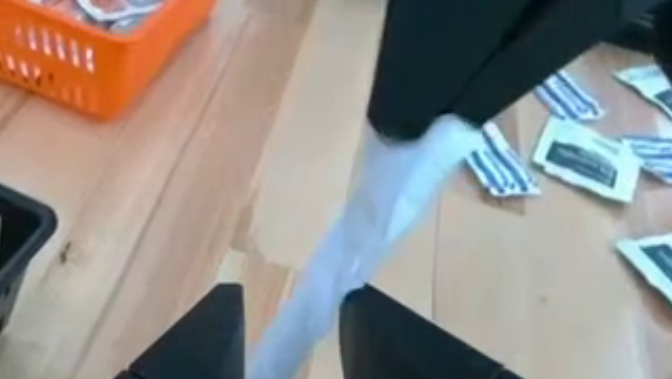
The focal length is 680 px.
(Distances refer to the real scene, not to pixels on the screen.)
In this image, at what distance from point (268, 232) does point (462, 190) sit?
111 mm

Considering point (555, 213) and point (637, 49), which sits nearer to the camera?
point (555, 213)

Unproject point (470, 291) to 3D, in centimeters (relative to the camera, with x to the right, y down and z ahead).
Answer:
(5.7, 4.5, 30.8)

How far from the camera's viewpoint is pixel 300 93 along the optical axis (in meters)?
0.38

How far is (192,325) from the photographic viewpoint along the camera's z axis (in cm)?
8.6

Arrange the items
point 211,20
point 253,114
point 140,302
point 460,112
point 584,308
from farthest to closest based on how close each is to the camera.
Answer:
point 211,20
point 253,114
point 584,308
point 140,302
point 460,112

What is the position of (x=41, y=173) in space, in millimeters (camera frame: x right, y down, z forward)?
(-128, -7, 282)

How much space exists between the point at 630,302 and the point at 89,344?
243mm

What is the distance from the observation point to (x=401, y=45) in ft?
0.35

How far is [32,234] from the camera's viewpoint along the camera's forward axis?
0.632 ft

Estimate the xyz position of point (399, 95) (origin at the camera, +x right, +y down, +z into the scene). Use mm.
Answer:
(9, -14, 109)

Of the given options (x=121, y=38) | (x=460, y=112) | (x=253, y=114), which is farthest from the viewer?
(x=253, y=114)

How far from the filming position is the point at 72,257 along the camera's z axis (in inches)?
10.12

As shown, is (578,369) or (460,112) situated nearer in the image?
(460,112)

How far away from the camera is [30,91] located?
31.7 centimetres

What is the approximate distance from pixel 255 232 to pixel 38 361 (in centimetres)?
10.7

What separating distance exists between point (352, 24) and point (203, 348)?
1.286 ft

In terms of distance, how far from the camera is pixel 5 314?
20.8 cm

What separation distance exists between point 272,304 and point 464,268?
0.10 metres

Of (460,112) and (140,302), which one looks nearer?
(460,112)

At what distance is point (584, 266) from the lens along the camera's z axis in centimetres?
34.1

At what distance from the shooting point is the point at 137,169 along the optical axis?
30.2 centimetres

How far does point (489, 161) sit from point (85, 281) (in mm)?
223
